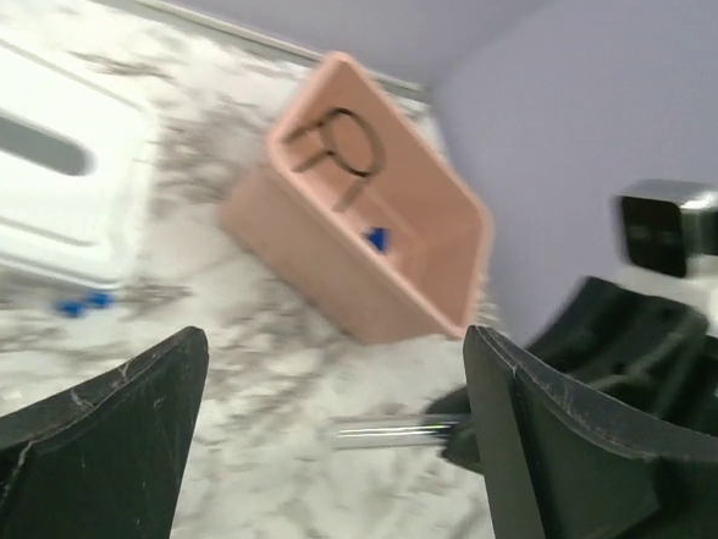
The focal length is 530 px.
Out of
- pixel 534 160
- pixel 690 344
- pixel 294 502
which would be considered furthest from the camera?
pixel 534 160

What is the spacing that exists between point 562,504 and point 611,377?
15.1 cm

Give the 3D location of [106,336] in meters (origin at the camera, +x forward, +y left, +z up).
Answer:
(0.447, 0.213, -0.057)

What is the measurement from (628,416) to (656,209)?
20.0cm

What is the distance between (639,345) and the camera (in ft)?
0.731

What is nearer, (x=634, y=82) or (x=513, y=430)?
(x=513, y=430)

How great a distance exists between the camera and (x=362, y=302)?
0.568 meters

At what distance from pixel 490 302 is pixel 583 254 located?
17.0 cm

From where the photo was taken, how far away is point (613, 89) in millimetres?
789

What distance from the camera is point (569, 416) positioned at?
0.084 metres

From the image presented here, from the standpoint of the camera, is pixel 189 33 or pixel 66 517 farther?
pixel 189 33

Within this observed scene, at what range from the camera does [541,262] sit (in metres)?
0.881

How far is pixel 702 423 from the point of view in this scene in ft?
0.724

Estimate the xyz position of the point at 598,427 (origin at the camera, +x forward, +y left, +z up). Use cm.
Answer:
(7.8, -3.6, -2.3)

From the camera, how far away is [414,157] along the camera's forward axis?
0.645m

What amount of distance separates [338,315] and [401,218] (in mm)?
179

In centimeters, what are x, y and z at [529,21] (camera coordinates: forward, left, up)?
(87.8, -28.6, 41.5)

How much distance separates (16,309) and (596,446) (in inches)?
17.67

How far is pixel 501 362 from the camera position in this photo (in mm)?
114

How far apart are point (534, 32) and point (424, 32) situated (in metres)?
0.194

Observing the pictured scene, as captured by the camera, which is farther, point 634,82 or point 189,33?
point 634,82

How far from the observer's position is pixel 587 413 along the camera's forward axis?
8.5cm

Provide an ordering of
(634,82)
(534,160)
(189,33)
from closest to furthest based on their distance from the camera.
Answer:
1. (189,33)
2. (634,82)
3. (534,160)
